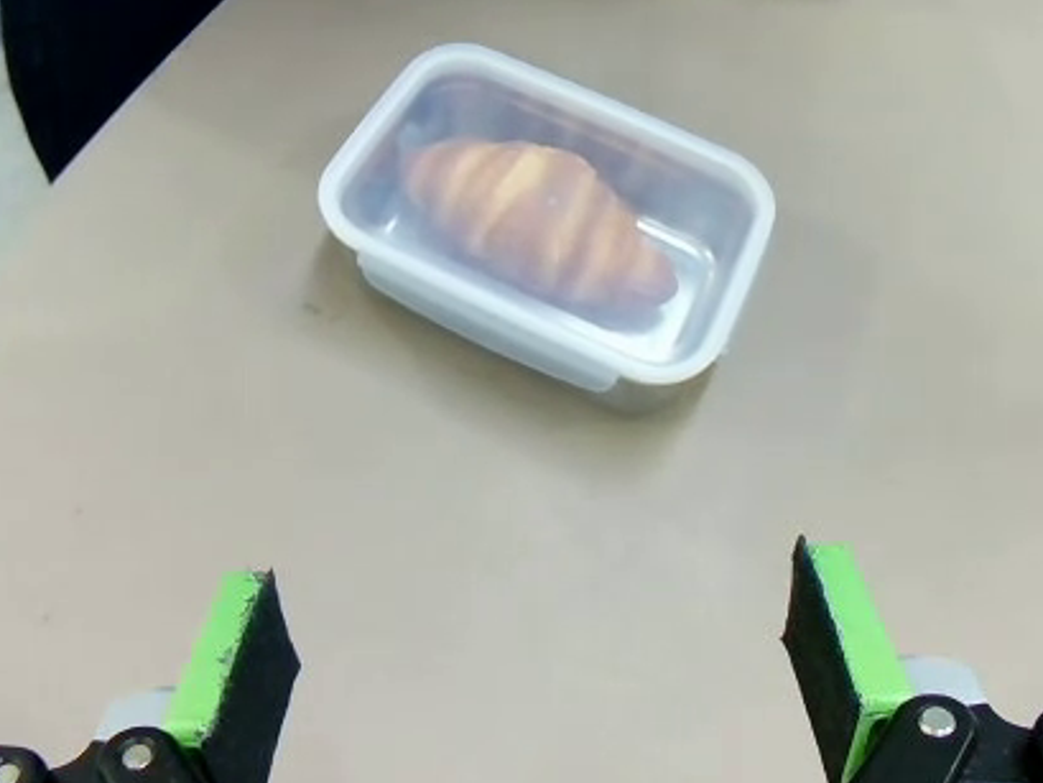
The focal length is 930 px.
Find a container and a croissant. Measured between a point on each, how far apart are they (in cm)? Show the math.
Container: at (697, 200), depth ≈ 44.6 cm
Croissant: at (521, 207), depth ≈ 43.0 cm
Difference in the image plane ≈ 8.7 cm
Depth difference = 44.6 - 43.0 = 1.6 cm
Distance = √(difference in the image plane² + depth difference²) = √(8.7² + 1.6²) = 8.8 cm
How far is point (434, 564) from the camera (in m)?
0.382
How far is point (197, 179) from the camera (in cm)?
46.8
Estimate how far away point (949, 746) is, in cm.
8.8
